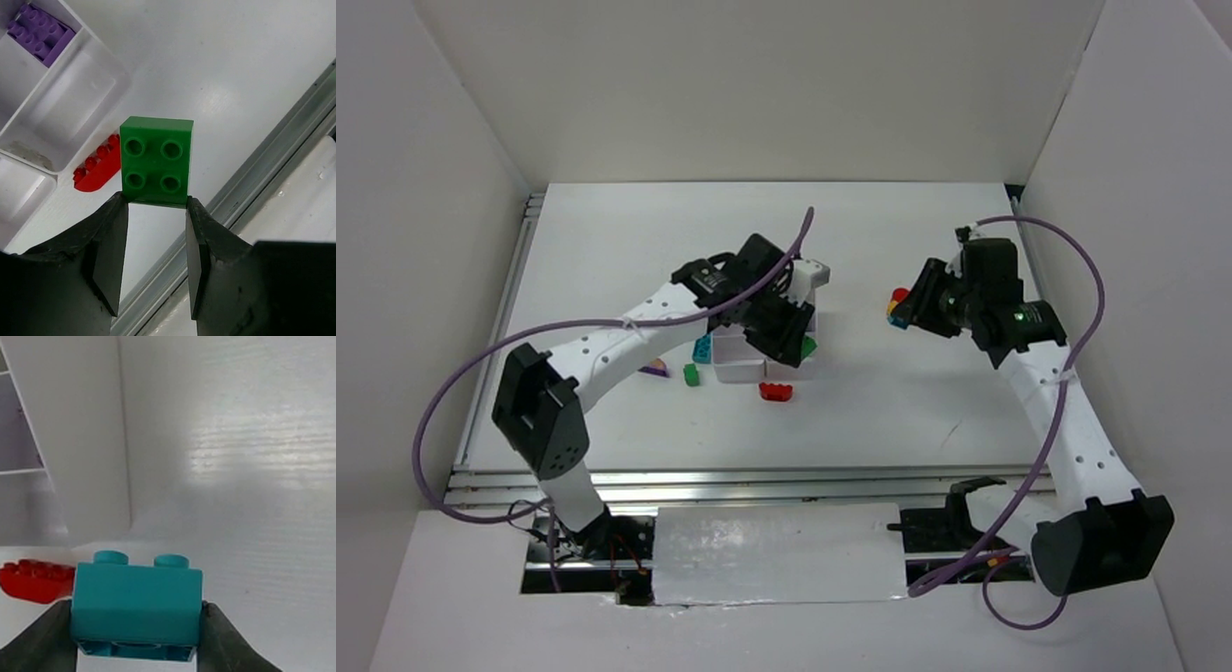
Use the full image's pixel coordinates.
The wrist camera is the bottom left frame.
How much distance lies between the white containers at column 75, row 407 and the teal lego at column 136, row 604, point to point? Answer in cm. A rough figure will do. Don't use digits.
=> Twenty-two centimetres.
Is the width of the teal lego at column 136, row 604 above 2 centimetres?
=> Yes.
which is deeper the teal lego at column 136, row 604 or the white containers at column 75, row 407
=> The white containers.
